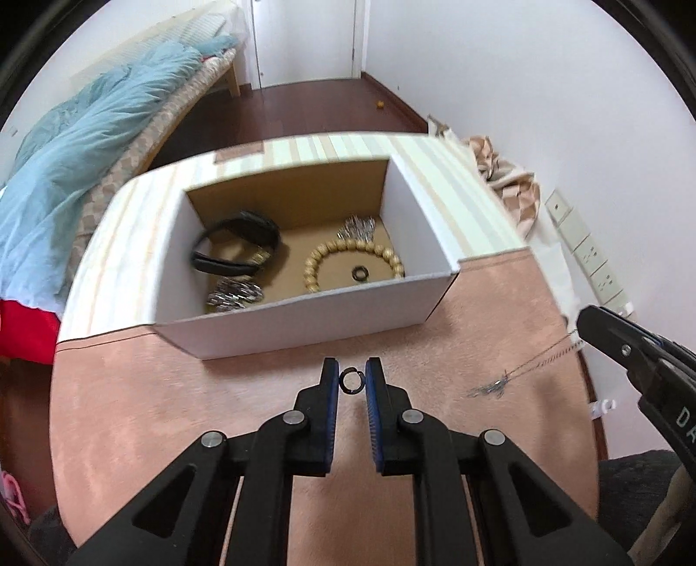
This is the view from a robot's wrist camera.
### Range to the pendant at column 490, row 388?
About 17.5 centimetres.

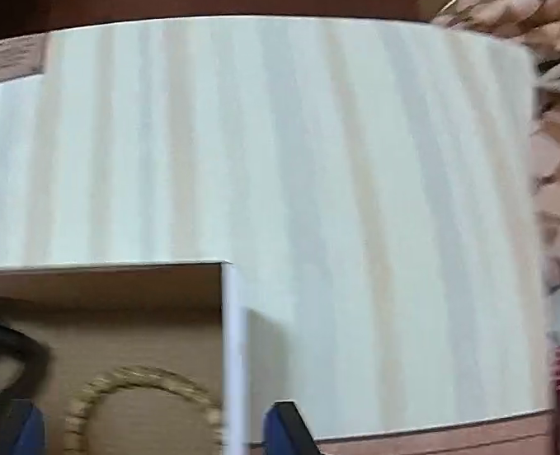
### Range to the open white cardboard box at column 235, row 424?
About 15.8 centimetres.

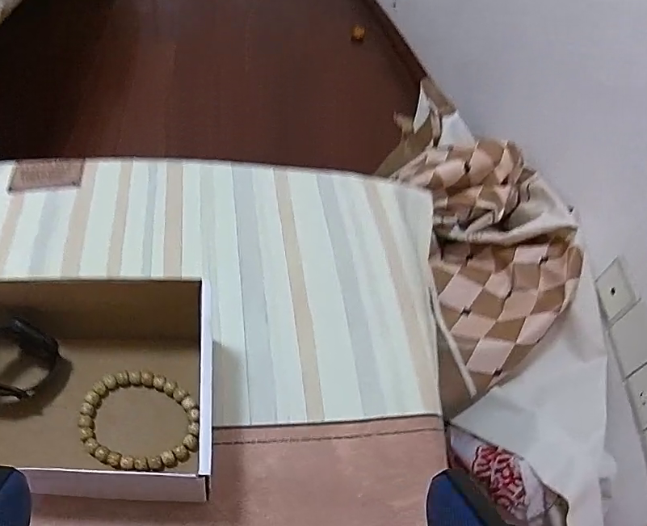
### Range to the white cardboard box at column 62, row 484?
About 22.4 centimetres.

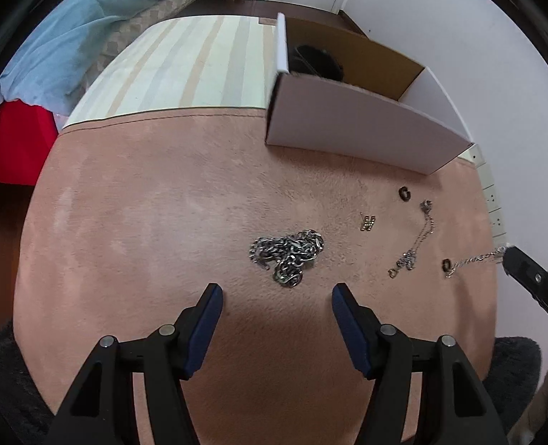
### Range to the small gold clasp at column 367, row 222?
About 15.9 centimetres.

